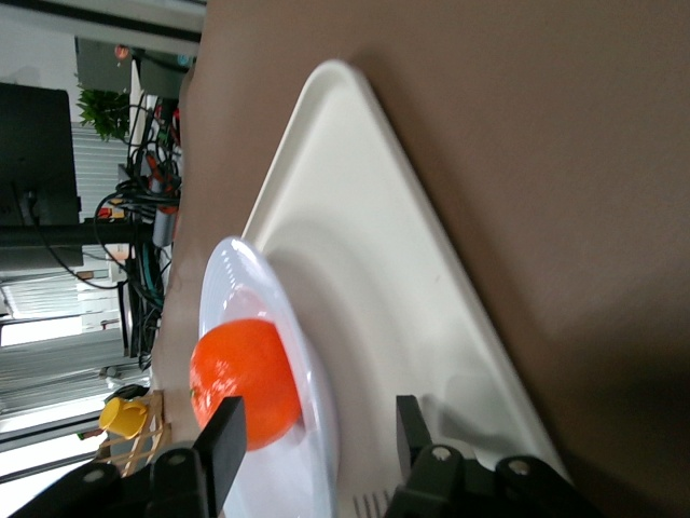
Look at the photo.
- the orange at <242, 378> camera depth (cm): 21.7
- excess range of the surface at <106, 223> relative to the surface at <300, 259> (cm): 58.0
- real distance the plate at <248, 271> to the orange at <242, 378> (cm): 5.9
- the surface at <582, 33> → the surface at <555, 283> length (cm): 6.5
